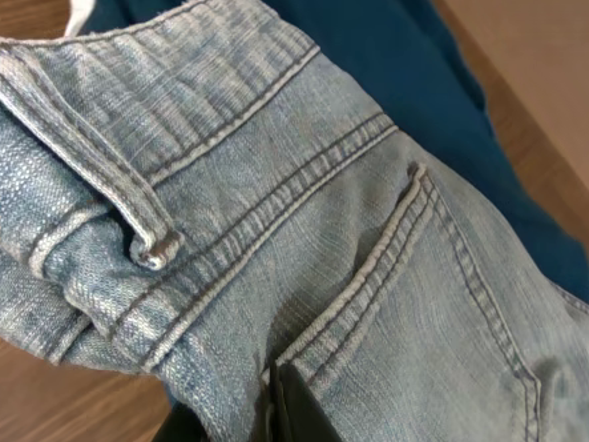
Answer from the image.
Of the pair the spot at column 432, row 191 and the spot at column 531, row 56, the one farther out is the spot at column 531, row 56.
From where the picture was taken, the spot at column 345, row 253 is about 0.211 m away.
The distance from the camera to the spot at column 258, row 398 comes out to 0.084 m.
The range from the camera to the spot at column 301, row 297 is 0.193 m.
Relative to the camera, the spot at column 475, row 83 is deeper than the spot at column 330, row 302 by 0.130 m.
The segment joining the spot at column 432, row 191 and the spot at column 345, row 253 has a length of 0.095 m.
